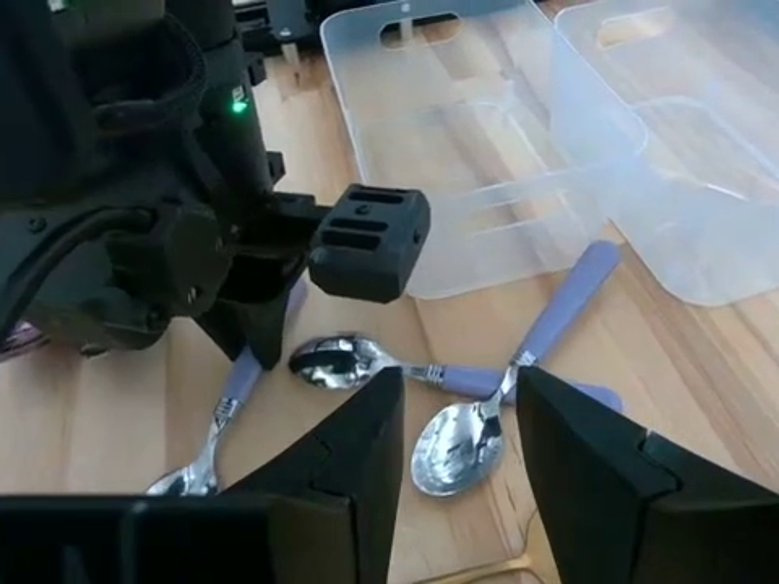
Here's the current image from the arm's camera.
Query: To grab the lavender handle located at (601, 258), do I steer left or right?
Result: Right
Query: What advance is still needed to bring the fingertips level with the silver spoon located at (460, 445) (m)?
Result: About 0.107 m
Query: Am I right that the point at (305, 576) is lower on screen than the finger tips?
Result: Yes
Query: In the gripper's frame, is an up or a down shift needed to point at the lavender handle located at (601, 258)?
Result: Down
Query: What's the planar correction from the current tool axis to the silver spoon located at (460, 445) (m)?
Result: 0.009 m to the right, 0.094 m down
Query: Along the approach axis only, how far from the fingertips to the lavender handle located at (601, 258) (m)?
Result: About 0.186 m
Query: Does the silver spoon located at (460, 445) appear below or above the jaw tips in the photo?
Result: Below
